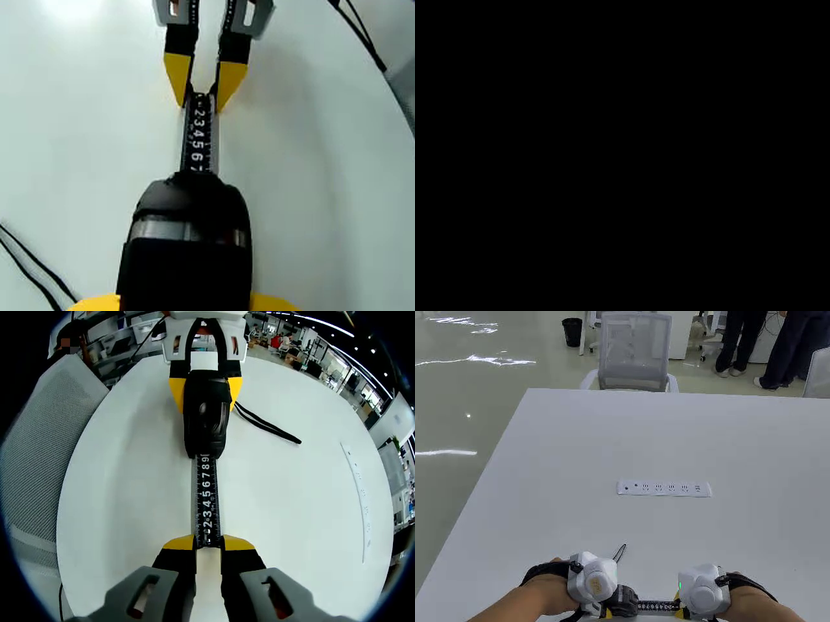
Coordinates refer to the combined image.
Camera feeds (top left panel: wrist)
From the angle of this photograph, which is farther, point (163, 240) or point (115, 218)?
point (115, 218)

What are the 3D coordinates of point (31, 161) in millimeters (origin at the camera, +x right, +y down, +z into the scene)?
(-146, 3, 179)

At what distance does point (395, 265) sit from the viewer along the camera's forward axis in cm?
13.7

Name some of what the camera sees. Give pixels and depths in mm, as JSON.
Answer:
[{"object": "black tape measure", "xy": [184, 268], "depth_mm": 80}]

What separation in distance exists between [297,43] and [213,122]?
16.7 cm

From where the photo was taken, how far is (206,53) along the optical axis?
0.817 feet

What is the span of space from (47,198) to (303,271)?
0.183 metres

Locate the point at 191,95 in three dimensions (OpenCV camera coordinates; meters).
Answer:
(-0.012, -0.048, 0.200)

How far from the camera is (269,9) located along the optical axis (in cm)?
17.3

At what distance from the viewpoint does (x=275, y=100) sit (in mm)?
214

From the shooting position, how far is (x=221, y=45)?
0.183 m

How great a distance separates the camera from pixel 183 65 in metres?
0.184

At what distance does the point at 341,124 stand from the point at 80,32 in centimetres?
33.0

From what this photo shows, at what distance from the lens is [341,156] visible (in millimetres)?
184

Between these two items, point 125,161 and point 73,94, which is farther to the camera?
point 73,94

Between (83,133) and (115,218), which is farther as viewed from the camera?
(83,133)

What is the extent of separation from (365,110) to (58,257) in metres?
0.285

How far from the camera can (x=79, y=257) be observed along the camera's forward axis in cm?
14.0
